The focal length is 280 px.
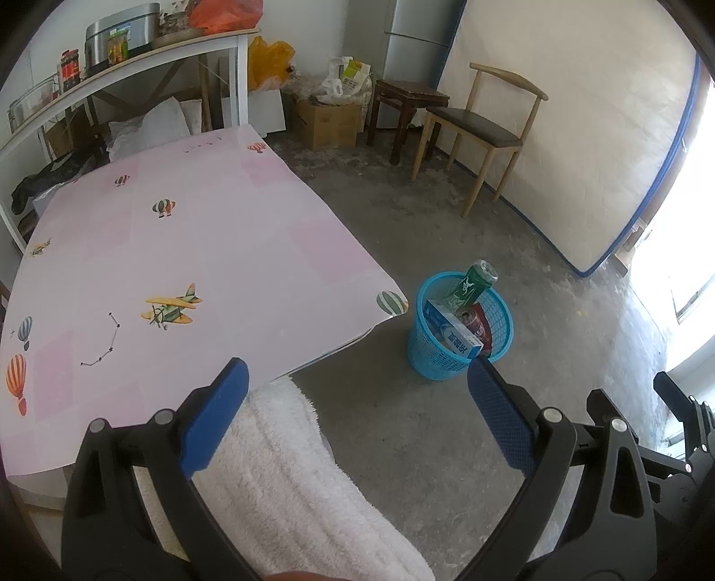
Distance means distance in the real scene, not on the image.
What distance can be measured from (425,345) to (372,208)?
72.4cm

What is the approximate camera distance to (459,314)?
64.2cm

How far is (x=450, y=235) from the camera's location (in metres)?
1.10

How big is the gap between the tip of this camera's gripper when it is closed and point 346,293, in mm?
134

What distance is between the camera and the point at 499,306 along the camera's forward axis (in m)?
0.63

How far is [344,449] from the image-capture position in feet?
1.85

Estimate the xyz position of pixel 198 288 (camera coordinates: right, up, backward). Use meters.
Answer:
(-0.162, -0.004, -0.241)

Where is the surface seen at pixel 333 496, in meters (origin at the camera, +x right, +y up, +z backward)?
(-0.022, -0.179, -0.180)

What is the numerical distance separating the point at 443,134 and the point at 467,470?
177.5cm

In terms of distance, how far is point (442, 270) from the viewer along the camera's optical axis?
38.01 inches

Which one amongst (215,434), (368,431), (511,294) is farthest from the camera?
(511,294)

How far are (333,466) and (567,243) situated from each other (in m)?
1.46

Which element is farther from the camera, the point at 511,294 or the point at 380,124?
the point at 380,124

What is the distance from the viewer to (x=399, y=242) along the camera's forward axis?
102.7cm

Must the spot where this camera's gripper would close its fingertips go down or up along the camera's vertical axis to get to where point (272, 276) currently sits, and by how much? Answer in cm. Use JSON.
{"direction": "up", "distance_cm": 4.2}

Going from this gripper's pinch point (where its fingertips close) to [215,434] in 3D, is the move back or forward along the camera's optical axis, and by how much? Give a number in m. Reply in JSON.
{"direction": "back", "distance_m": 0.057}

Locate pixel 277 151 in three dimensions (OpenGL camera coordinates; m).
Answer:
(-0.472, 0.765, -1.398)

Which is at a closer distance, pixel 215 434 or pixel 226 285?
pixel 215 434

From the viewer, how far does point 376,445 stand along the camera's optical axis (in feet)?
1.90

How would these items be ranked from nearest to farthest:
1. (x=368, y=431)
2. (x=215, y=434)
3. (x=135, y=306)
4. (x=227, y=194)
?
(x=215, y=434) → (x=135, y=306) → (x=227, y=194) → (x=368, y=431)

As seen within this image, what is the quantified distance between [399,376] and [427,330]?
0.22 m

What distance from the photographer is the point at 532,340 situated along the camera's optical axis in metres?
0.81

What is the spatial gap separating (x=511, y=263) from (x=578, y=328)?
425 millimetres

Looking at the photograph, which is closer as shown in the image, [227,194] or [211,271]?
[211,271]

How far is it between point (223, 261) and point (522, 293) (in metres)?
1.04

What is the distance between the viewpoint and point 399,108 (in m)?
1.20

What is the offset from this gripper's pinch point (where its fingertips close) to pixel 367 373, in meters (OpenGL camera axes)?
(0.022, -0.201, -0.564)
